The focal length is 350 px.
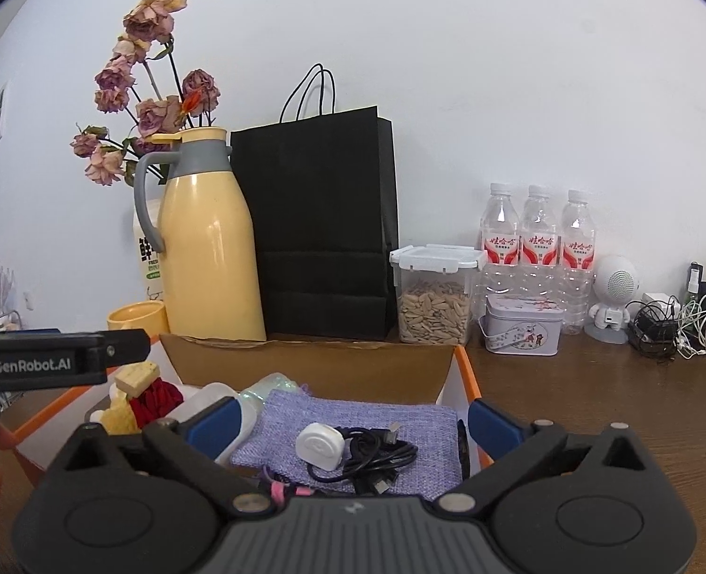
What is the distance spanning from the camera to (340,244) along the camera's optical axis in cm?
48.4

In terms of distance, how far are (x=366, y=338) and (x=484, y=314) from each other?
0.568 ft

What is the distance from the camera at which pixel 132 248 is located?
758 millimetres

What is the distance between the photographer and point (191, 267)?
39.8 cm

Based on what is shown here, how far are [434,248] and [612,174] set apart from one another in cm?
33.8

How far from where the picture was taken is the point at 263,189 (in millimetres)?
511

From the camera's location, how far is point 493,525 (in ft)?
0.147

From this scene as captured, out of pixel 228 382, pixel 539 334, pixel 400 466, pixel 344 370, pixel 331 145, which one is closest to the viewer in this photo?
pixel 400 466

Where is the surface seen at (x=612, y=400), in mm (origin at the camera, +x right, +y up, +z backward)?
(288, -118, -293)

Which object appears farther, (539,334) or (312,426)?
(539,334)

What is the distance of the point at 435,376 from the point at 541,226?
31.3cm

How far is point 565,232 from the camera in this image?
452 mm

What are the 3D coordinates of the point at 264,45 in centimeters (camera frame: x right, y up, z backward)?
(-16.9, 47.1, -54.2)

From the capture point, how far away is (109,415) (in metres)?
0.199

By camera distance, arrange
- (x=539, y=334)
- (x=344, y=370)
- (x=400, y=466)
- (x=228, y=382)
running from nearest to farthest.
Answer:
(x=400, y=466), (x=344, y=370), (x=228, y=382), (x=539, y=334)

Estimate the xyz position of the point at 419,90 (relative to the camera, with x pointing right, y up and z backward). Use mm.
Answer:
(107, 321, -497)

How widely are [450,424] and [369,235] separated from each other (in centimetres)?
29.8

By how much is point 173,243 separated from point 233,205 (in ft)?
0.294

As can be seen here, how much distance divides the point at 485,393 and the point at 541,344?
0.135 meters

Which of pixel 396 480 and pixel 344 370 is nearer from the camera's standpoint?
pixel 396 480

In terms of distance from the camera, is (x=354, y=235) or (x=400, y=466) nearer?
(x=400, y=466)

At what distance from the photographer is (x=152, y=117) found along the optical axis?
407 millimetres

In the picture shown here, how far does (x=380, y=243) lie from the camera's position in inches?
18.14
